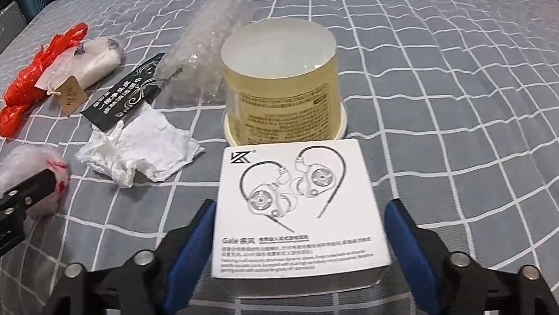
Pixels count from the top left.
* **the white earphone box breadth:** 69 millimetres.
* **point-to-point distance the white earphone box at pixel x=299, y=210–the yellow tub at pixel x=281, y=87:** 58 millimetres.
